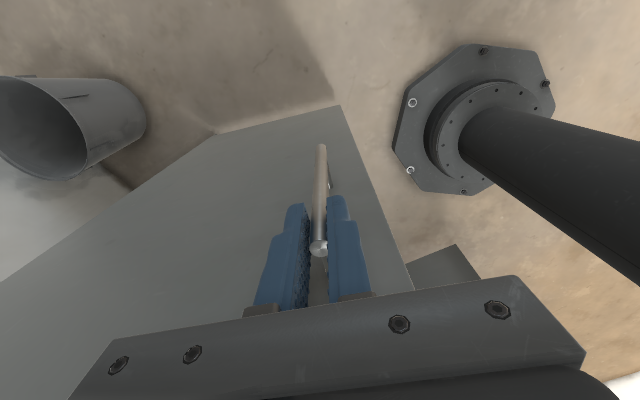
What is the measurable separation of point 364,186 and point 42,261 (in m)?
0.365

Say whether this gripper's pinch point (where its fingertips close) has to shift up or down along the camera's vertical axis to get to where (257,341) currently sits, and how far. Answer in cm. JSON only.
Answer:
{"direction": "down", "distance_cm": 2.6}

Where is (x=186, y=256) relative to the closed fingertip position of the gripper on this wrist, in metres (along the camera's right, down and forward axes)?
(-0.117, 0.042, 0.072)

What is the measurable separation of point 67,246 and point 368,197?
14.08 inches

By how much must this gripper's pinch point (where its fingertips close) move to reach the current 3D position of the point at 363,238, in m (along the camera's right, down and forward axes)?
(0.033, 0.020, 0.036)

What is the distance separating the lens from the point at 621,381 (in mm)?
1523

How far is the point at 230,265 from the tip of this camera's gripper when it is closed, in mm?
93

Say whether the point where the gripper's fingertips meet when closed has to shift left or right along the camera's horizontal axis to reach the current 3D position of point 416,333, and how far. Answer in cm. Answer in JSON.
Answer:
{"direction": "right", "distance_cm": 2.1}

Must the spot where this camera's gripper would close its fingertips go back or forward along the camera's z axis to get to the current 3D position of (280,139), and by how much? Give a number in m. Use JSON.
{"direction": "forward", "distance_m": 0.375}

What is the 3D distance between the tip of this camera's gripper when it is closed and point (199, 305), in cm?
10.2

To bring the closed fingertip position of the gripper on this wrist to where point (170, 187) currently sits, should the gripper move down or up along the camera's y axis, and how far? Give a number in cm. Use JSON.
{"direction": "up", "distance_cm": 2.8}

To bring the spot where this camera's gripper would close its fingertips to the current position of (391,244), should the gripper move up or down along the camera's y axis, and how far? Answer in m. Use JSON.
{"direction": "down", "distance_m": 0.023}

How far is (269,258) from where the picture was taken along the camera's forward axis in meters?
0.111

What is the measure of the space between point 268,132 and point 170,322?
0.519m

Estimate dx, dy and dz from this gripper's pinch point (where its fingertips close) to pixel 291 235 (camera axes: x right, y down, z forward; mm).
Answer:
(-13, 9, -33)

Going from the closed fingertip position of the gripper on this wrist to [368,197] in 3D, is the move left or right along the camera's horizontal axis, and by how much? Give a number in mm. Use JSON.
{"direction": "right", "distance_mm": 46}

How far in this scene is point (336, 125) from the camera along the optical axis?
0.520 meters

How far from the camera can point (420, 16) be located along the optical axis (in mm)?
703

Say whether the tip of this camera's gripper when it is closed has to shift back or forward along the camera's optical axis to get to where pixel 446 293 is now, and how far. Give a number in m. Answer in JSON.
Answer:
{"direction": "back", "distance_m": 0.093}

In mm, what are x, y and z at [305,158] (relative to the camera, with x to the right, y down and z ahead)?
(-22, -62, 385)
